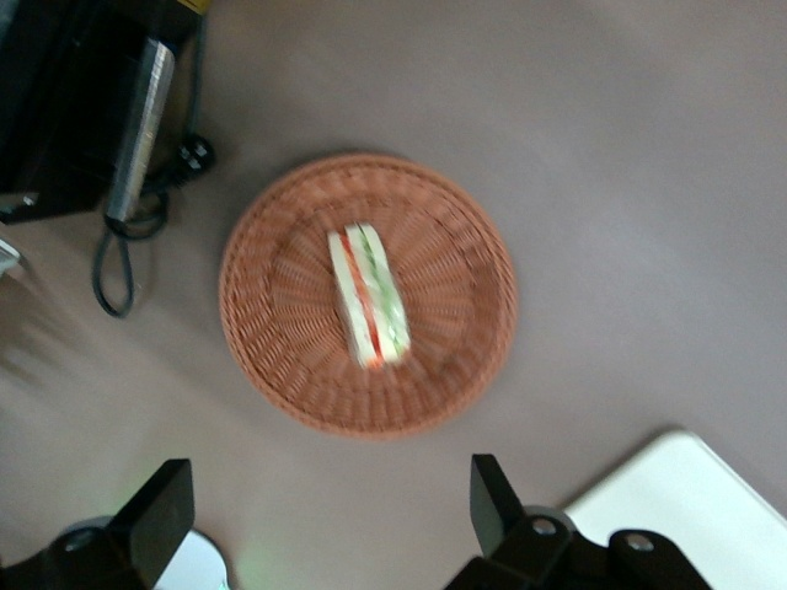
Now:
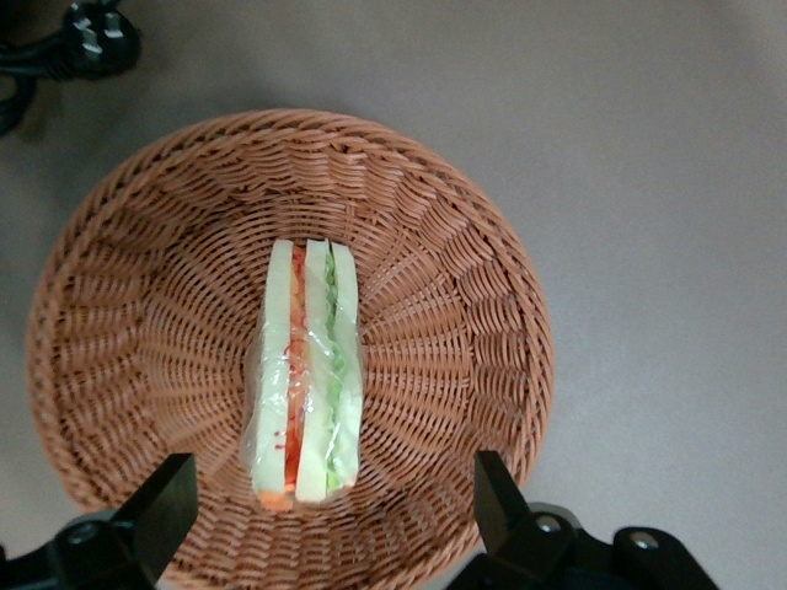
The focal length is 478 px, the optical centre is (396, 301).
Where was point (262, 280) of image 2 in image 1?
[330, 261]
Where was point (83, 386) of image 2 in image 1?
[258, 348]
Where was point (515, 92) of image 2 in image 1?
[439, 92]
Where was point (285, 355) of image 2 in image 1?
[356, 297]
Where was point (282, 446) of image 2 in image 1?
[369, 339]
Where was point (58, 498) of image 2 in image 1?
[263, 416]
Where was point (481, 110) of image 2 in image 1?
[422, 111]
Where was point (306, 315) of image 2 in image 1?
[360, 272]
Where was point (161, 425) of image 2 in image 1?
[303, 358]
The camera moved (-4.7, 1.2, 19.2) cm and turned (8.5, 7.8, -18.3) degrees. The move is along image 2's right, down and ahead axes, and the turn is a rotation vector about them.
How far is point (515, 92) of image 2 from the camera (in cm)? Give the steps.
In image 1: (439, 92)
Lens distortion: small
Without the rotation = (439, 92) rotated by (-8.5, -7.8, 18.3) degrees = (423, 185)
Shift in y = 185 - 92 = 93 px
Pixels from centre = 185 - 301 = -116 px
Depth = (focal length × move down - pixels from centre × move ahead) / shift = (478 × 1.2 - (-116) × 19.2) / 93 = (573.6 - (-2227.2)) / 93 = 2800.8 / 93 = 30.1 cm
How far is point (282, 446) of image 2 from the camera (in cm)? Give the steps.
In image 1: (369, 339)
Lens distortion: small
Without the rotation = (369, 339) rotated by (-8.5, -7.8, 18.3) degrees = (280, 390)
Shift in y = 390 - 446 = -56 px
Pixels from centre = 390 - 301 = 89 px
Depth = (focal length × move down - pixels from centre × move ahead) / shift = (478 × 1.2 - 89 × 19.2) / (-56) = (573.6 - 1708.8) / (-56) = -1135.2 / (-56) = 20.3 cm
